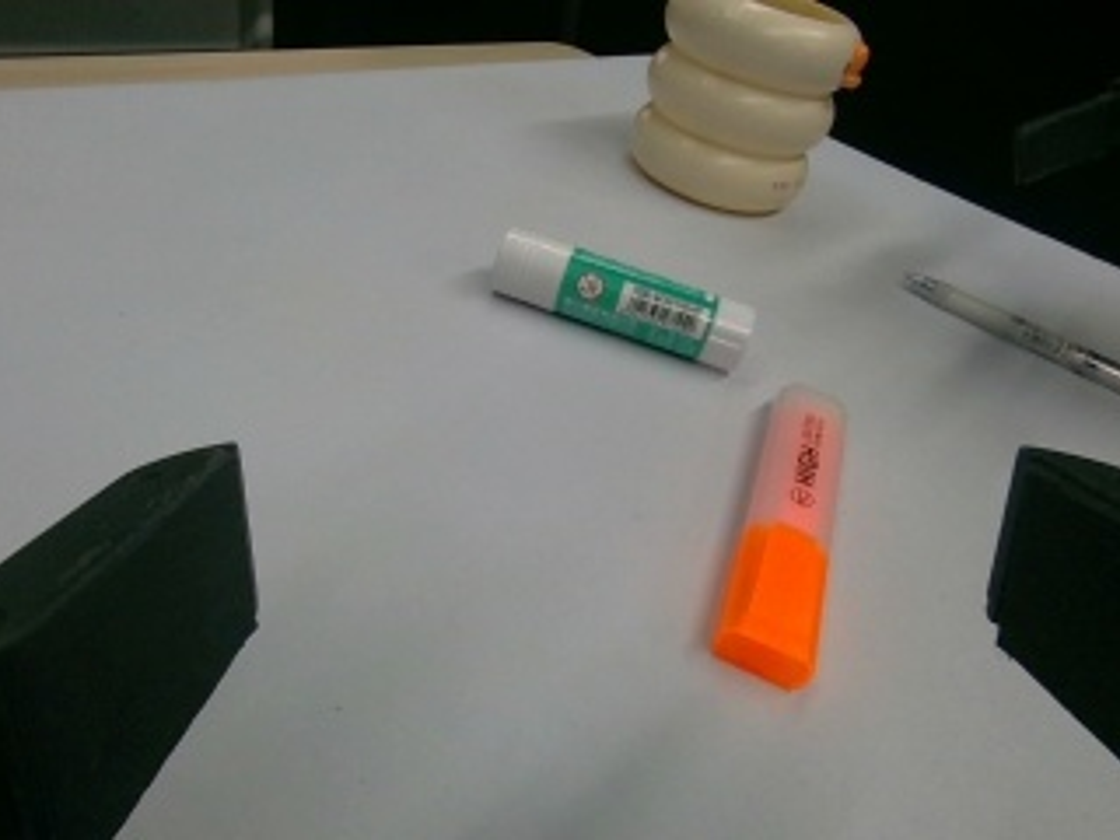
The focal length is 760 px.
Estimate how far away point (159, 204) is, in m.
0.289
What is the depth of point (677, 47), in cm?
38.7
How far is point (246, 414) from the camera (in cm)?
21.7
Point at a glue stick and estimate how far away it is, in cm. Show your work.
Location: (561, 278)
Opposite edges: (499, 259), (748, 342)
Size in the image = √((748 − 499)² + (342 − 259)²) = 262 px
Real size ≈ 9.7 cm
Depth = focal length × real size / size in the image = 760 × 9.7 / 262 = 28.1 cm
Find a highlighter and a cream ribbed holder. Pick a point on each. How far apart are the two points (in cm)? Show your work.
Highlighter: at (768, 638), depth ≈ 18.2 cm
Cream ribbed holder: at (750, 68), depth ≈ 36.2 cm
Gap across the image ≈ 22.5 cm
Depth gap = 36.2 − 18.2 = 18.0 cm
Straight-line distance = √(gap across the image² + depth gap²) = √(22.5² + 18.0²) = 28.8 cm
